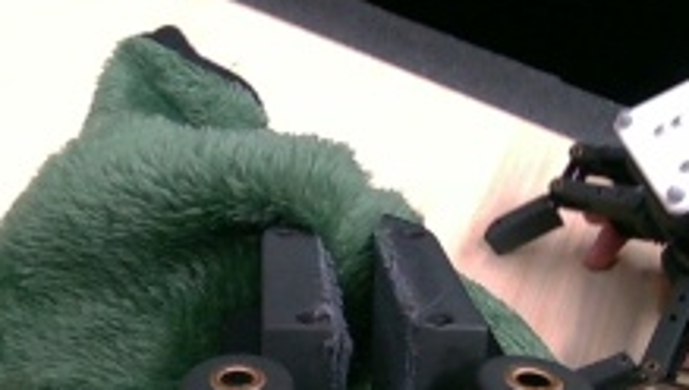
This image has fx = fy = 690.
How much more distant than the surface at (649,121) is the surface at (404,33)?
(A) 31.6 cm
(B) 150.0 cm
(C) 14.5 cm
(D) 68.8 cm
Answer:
B
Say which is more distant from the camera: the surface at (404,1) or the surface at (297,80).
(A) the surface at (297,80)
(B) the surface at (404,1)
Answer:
B
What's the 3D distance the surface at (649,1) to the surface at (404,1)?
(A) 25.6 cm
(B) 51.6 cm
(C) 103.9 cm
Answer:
B
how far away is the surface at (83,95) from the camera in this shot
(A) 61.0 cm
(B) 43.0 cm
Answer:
B
